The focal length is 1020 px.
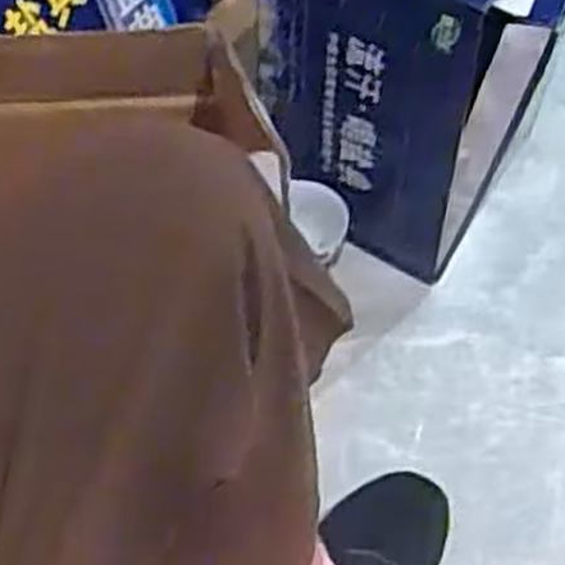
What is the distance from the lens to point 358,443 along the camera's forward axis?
869 millimetres

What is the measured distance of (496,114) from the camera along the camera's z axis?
2.605ft

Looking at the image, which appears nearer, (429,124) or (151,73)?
(151,73)

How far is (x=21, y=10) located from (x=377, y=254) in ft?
1.35

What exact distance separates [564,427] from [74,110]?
20.69 inches

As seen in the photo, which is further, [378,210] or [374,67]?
[378,210]

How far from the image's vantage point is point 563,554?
0.83 meters

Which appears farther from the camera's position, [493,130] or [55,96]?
[493,130]

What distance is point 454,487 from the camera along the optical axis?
0.86 metres

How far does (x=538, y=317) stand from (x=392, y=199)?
18.9 cm

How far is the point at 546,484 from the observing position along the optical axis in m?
0.87

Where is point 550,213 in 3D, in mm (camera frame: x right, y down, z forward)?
(275, -72, 1059)

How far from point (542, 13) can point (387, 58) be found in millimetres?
121

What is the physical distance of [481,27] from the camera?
744 millimetres

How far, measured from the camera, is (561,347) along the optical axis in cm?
95.2

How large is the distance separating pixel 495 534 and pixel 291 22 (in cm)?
45.0

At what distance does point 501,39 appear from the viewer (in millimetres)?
741

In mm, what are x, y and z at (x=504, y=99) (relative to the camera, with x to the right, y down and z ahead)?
(169, -140, 781)

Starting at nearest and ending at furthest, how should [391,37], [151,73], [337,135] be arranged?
[151,73] → [391,37] → [337,135]

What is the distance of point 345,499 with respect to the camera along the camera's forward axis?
2.689ft

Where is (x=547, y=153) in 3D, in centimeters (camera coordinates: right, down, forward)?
(28.4, -13.9, 110.5)

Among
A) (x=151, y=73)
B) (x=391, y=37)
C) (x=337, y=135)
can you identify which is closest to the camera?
(x=151, y=73)

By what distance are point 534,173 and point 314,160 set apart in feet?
0.93
